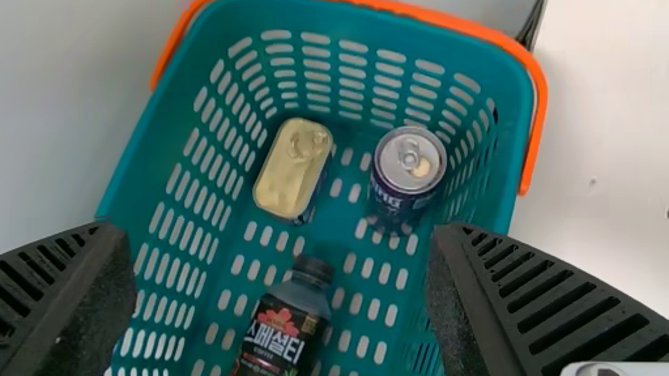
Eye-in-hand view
Q1. How long is the gold tin from one end to the other?
A1. 104mm

Q2. Camera distance of the gold tin?
A2. 501mm

Q3. How far does the camera sit from the purple can?
A3. 387mm

Q4. Does the gold tin have a width larger than 30mm? (yes/no)
A4. yes

